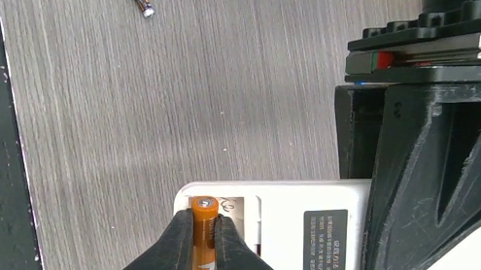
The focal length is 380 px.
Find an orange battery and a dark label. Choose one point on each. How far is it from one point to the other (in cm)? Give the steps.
Orange battery: pixel (205, 207), depth ≈ 13.8 cm
Dark label: pixel (324, 226), depth ≈ 14.9 cm
Gap across the image ≈ 4.7 cm
Depth gap = 14.9 - 13.8 = 1.1 cm
Total distance = sqrt(gap across the image^2 + depth gap^2) = sqrt(4.7^2 + 1.1^2) = 4.8 cm
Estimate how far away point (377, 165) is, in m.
0.14
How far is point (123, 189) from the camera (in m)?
0.32
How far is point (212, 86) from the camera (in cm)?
35.2
